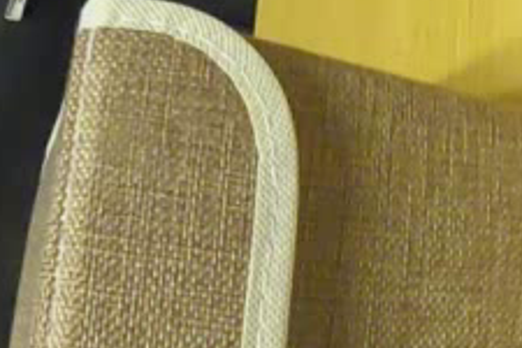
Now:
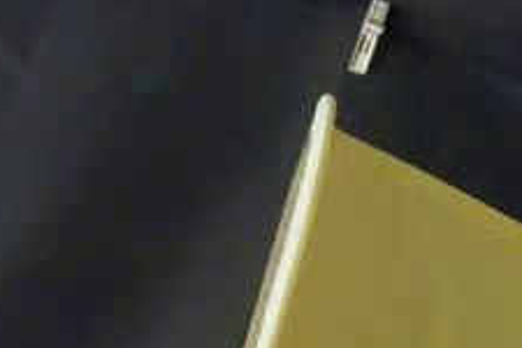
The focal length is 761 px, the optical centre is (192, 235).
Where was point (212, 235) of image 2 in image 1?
out of view
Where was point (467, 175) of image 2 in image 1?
hidden
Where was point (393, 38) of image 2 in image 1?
out of view
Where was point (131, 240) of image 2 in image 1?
out of view
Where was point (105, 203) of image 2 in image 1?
out of view
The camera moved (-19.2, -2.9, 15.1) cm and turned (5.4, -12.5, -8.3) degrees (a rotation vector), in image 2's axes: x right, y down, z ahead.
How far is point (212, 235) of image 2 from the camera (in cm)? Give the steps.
In image 1: out of view, so can't triangulate
Estimated depth ≈ 88.3 cm
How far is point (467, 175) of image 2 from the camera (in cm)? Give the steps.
In image 1: hidden, so can't triangulate
Estimated depth ≈ 89.2 cm
